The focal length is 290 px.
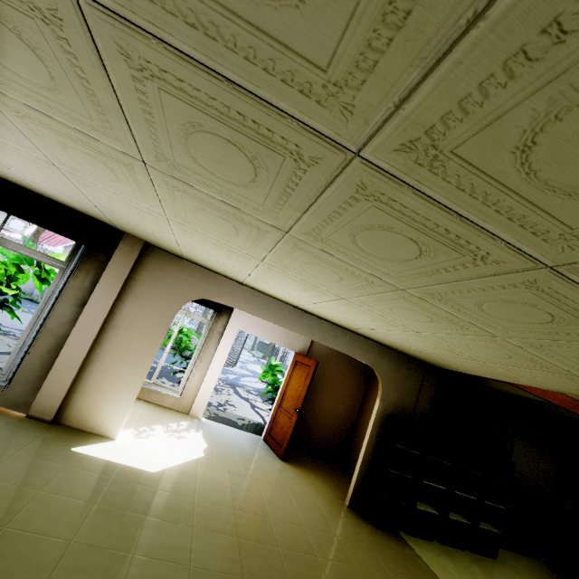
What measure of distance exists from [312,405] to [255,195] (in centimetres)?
643

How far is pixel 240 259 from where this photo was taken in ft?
10.7

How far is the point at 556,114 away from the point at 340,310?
327 cm

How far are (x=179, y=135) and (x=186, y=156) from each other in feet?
0.57

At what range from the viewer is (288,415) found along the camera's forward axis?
6.28 meters

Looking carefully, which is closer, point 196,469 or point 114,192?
point 114,192

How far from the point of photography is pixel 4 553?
2076 mm

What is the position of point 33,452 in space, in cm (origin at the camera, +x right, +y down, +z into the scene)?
(-285, 181, 322)

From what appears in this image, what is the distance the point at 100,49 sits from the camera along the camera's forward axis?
3.44 feet

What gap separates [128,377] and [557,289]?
15.8ft

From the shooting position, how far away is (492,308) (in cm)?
193

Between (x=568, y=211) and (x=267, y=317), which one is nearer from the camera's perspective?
(x=568, y=211)

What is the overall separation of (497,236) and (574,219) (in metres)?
0.26

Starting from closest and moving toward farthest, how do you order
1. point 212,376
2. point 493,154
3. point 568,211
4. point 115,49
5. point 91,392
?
point 493,154, point 568,211, point 115,49, point 91,392, point 212,376

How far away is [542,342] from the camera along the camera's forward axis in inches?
85.7

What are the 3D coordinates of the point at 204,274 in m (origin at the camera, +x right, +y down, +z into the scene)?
(-1.37, -0.24, 4.69)

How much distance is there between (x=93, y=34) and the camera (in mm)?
999

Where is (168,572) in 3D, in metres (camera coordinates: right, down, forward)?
(-1.01, 2.37, 2.43)

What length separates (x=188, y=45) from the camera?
0.90 meters

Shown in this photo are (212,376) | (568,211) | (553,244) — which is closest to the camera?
(568,211)

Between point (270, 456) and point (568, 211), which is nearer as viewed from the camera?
point (568, 211)

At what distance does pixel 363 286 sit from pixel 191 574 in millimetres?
2894

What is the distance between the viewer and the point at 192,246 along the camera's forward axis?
3582 millimetres
